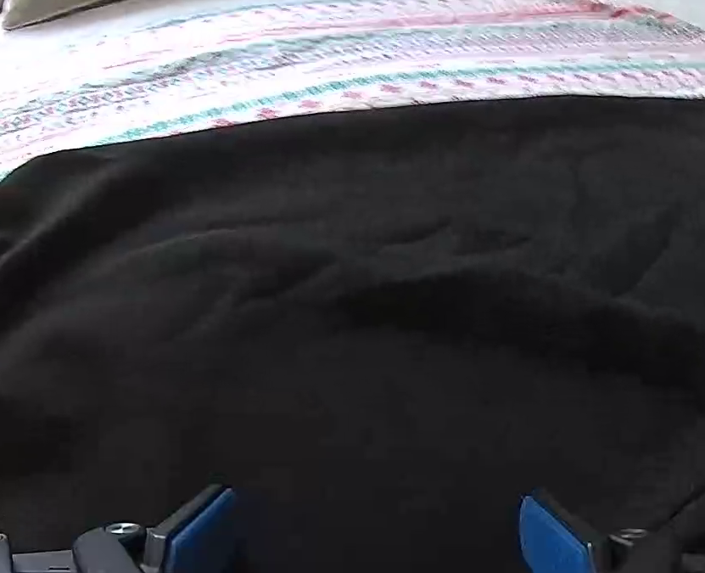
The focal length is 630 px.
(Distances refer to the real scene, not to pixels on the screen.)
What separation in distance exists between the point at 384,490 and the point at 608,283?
128mm

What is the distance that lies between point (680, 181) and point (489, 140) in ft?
0.347

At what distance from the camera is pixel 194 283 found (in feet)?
0.715

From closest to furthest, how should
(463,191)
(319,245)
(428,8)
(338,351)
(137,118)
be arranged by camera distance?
1. (338,351)
2. (319,245)
3. (463,191)
4. (137,118)
5. (428,8)

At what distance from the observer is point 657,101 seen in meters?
0.389

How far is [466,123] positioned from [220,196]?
142mm

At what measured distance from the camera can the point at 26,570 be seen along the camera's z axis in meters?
0.083

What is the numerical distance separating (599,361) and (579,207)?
0.103 meters

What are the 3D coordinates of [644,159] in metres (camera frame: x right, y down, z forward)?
(0.160, -0.074, 0.320)

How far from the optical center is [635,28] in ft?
2.057

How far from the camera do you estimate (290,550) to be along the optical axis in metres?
0.141

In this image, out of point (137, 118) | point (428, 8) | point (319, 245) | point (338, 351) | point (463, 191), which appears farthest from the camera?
point (428, 8)

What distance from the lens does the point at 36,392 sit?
175 millimetres

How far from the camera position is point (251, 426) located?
0.170 metres

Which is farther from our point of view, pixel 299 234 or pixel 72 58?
pixel 72 58

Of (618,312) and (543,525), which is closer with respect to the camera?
(543,525)

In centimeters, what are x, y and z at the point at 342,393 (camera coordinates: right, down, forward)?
(-0.3, 3.1, 18.0)

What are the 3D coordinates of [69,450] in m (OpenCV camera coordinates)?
(-0.080, 0.044, 0.161)

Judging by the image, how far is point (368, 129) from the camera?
1.037ft

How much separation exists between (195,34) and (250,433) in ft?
1.595

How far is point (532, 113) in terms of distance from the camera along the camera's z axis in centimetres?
34.7

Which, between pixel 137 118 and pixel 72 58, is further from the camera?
pixel 72 58

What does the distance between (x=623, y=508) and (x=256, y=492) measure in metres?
0.096
